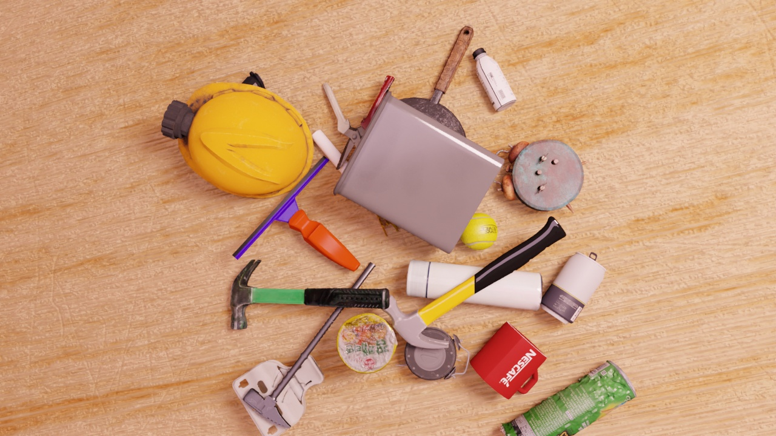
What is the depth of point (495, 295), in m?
0.936
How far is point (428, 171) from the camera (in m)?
0.890
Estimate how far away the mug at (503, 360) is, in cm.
95.1
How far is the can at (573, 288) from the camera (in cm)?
94.8
